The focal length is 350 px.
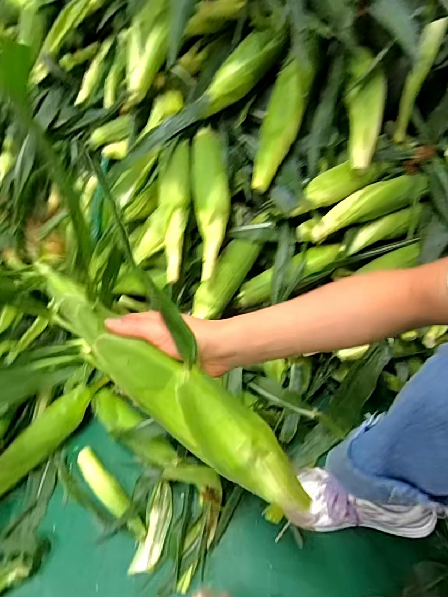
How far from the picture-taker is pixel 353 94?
589 millimetres

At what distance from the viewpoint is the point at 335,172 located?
608mm

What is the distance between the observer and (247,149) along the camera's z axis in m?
0.637

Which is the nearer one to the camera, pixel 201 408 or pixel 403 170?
pixel 201 408

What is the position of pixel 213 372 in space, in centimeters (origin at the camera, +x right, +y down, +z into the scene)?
(-1.0, 7.3, 35.1)

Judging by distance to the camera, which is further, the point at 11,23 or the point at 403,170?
the point at 11,23

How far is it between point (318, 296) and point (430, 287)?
0.106 meters

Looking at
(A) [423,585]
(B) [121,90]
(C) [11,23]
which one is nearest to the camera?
(A) [423,585]

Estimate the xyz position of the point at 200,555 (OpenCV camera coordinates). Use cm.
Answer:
(-3.7, 41.3, 57.0)

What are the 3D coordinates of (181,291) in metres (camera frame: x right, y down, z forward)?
(-0.079, -0.013, 0.668)

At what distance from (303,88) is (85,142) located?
0.439 m

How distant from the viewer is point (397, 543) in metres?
0.583

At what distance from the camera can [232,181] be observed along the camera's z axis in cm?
64.0

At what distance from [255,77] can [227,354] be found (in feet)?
1.596

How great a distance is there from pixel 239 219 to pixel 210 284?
149 millimetres

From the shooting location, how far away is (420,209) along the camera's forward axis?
0.631m

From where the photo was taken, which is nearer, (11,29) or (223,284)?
(223,284)

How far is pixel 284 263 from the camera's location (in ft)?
2.090

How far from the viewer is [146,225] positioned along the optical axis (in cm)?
66.7

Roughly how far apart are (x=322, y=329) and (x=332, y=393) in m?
0.421

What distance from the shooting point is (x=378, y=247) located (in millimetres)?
641

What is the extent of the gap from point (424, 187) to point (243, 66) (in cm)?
37.6

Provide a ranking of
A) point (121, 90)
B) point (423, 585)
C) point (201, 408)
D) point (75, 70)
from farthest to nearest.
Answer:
1. point (75, 70)
2. point (121, 90)
3. point (423, 585)
4. point (201, 408)
